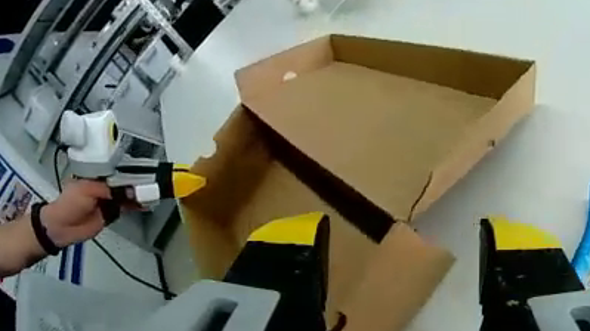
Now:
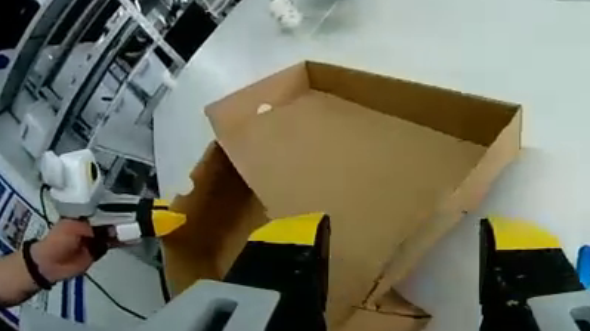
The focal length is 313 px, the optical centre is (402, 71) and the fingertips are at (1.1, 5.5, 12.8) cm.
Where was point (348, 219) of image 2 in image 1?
[370, 174]
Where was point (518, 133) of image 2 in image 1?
[534, 84]
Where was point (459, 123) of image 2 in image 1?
[477, 81]
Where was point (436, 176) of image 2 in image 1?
[455, 127]
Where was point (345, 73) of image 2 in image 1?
[371, 43]
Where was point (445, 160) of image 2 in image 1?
[464, 113]
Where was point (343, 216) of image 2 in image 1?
[366, 171]
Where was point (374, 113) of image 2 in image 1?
[397, 77]
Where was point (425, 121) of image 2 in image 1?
[444, 82]
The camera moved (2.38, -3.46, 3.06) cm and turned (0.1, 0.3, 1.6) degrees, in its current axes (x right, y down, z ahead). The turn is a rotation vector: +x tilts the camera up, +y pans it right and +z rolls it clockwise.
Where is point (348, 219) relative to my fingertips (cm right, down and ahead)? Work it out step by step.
Same point in image 1: (370, 174)
Lens distortion: too large to triangulate
Estimated depth: about 19.6 cm
Right of the camera: about -3.7 cm
Down from the camera: about 10.2 cm
Offset = (right, down, depth) - fingertips = (-3.7, 10.2, 19.6) - (1.1, 5.5, 12.8) = (-4.8, 4.7, 6.8) cm
Would the fingertips close on that exact spot? no
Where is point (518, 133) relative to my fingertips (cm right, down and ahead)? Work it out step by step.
Same point in image 1: (534, 84)
Lens distortion: small
With the camera's turn undone = (534, 84) rotated by (-0.1, -0.3, -1.6) degrees = (532, 81)
Parallax in y = 81 - 133 = -52 px
Pixels from centre = 81 - 71 = 10 px
Depth = (focal length * move down - pixels from centre * move ahead) / parallax = (313 * (-3.46) - 10 * 3.06) / (-52) = (-1082.98 - 30.6) / (-52) = -1113.58 / (-52) = 21.4 cm
Right of the camera: about 8.4 cm
Down from the camera: about 4.5 cm
Offset = (right, down, depth) - fingertips = (8.4, 4.5, 21.4) - (1.1, 5.5, 12.8) = (7.3, -1.0, 8.6) cm
Would the fingertips close on that exact spot? no
